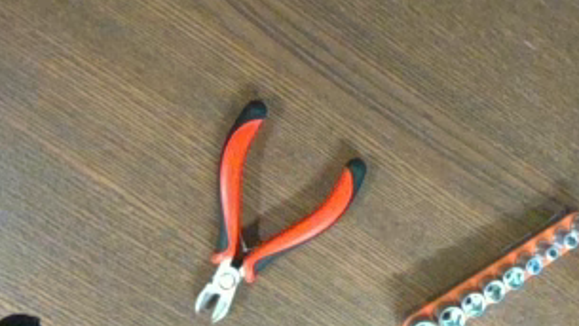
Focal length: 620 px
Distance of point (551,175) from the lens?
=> 33.6cm
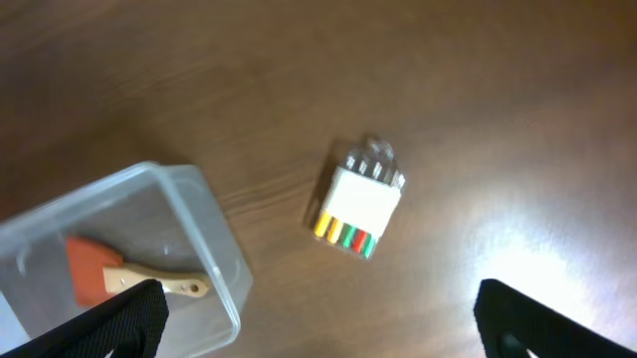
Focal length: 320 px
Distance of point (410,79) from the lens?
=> 35.0cm
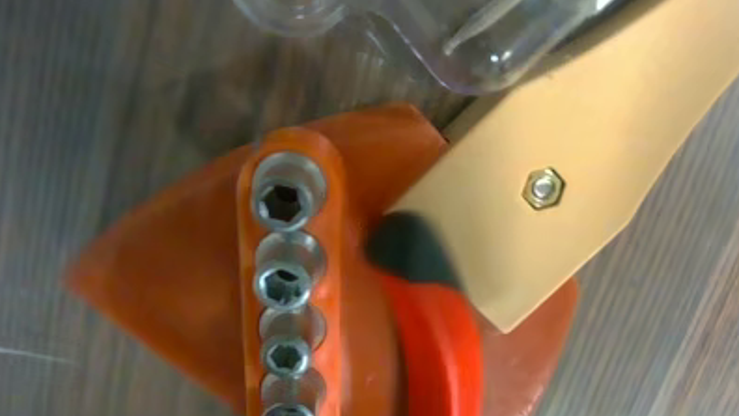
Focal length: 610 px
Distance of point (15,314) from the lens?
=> 13.0cm
